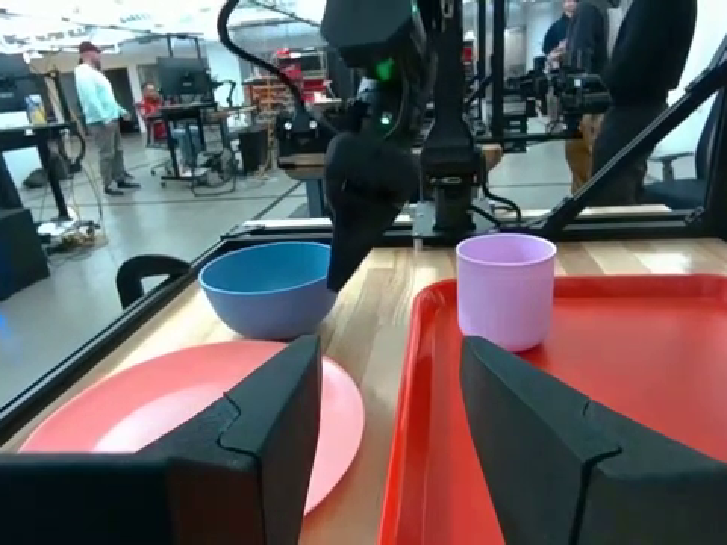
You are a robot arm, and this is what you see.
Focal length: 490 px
Where is the tray at (x=698, y=350) left-right relative to the gripper fingers, and how far in inches?
Answer:
right: 11.4
What's the approach distance from the fingertips to the bowl at (x=270, y=295) in inches? Just the number.
Answer:
13.0
Looking at the gripper, is the bowl at (x=270, y=295) off to its left or its right?
Answer:
left
